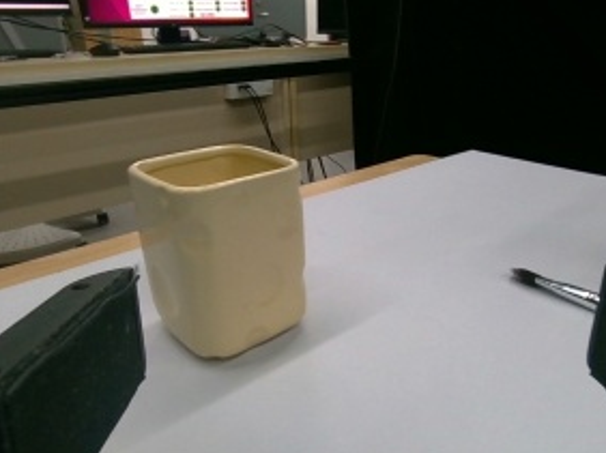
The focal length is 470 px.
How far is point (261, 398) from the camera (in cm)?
25.2
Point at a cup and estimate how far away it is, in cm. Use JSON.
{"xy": [222, 250], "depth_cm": 24.4}
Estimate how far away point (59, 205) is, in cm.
135.7
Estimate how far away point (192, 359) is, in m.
0.284
